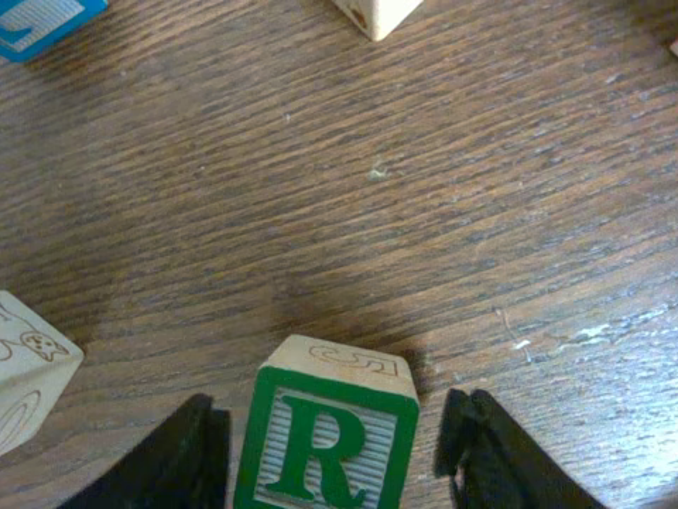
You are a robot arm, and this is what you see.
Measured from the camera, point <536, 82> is 11.1 centimeters away.
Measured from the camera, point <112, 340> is 11.9 centimeters away.
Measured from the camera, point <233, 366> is 11.7 centimeters away.
